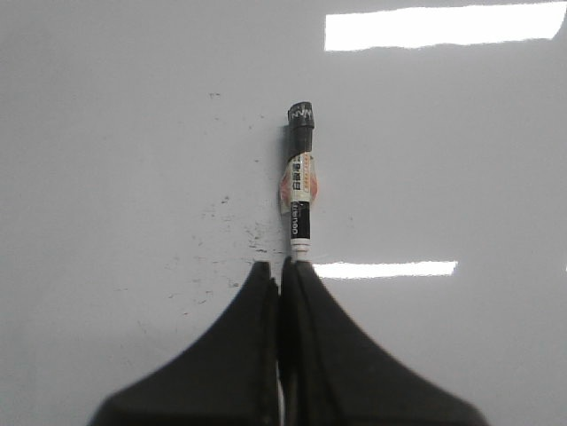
Q: Estimate the distance from the camera to the point at <392, 59>.
A: 37.6 cm
Q: Is the point at <14, 278> more than 70 cm from where the picture was taken?
A: no
Q: Report the depth value at the point at <54, 39>.
A: 37.9 cm
Q: What's the camera's distance to the point at <221, 224>?
A: 34.4 cm
Q: distance camera the point at <4, 341>
A: 32.5 cm
Q: What's the distance between the point at <54, 39> and the point at <356, 146>?
A: 27.6 cm
Q: Find the depth of the point at <356, 146>.
A: 36.0 cm
